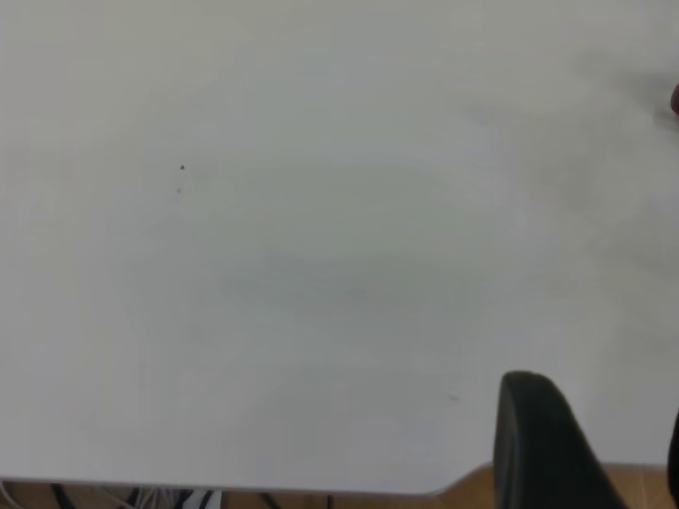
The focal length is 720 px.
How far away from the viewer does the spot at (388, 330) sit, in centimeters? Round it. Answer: The spot at (388, 330) sits about 50 centimeters away.
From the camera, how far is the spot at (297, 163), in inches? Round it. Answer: I'd estimate 22 inches.
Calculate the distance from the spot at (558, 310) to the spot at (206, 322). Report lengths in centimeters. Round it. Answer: It comes to 24 centimeters.
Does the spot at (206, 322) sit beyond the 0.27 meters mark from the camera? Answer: Yep.
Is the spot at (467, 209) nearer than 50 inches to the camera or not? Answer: Yep.
